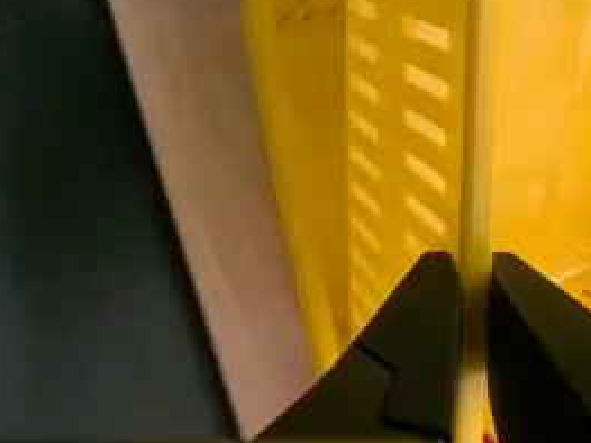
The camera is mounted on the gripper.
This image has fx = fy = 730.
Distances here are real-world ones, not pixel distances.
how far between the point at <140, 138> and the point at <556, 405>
22.1 centimetres

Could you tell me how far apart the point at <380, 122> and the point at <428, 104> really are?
2.3 centimetres

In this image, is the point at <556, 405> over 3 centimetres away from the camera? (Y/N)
Y

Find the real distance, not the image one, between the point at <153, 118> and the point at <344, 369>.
17.4 centimetres

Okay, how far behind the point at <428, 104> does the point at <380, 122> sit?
2.2 centimetres

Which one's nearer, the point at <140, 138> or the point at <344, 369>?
the point at <344, 369>

